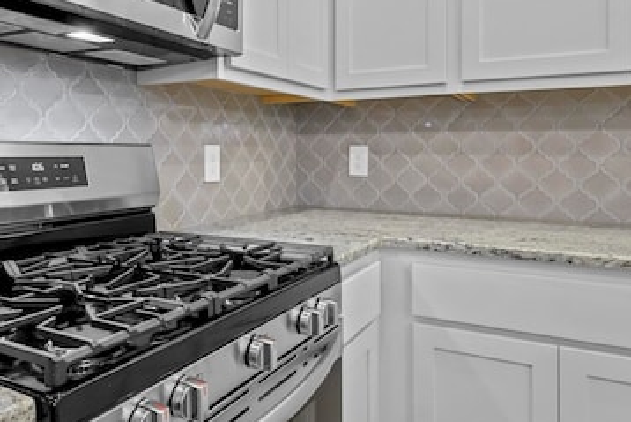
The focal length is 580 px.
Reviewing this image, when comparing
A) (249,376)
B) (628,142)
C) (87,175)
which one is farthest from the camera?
(628,142)

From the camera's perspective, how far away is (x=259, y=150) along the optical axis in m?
2.20

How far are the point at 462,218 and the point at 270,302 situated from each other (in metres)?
1.28

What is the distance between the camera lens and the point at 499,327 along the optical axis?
157 cm

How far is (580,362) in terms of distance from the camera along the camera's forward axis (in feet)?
4.89

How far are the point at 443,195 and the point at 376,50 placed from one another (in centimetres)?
60

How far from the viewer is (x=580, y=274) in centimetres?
148

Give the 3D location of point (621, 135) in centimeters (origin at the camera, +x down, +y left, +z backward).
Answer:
(-25, -98, -192)

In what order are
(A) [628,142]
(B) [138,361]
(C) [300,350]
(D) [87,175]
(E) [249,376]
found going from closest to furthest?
(B) [138,361] < (E) [249,376] < (C) [300,350] < (D) [87,175] < (A) [628,142]

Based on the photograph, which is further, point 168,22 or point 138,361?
point 168,22

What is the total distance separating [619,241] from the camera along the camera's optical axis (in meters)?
1.67

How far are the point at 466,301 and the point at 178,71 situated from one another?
3.23ft

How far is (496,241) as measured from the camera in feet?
5.41

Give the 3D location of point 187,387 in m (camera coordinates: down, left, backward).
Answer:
(0.23, 0.17, -0.78)

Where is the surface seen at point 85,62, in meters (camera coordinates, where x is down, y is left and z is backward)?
(-0.38, 0.59, -1.43)

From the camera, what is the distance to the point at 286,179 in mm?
2404

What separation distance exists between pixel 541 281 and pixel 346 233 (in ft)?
1.73

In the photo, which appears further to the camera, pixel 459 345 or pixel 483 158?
pixel 483 158

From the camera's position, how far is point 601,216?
6.49 feet

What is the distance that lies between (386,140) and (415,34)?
19.1 inches

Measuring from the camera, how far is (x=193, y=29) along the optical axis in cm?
124

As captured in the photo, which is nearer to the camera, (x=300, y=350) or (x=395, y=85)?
(x=300, y=350)

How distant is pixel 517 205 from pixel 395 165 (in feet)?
1.52
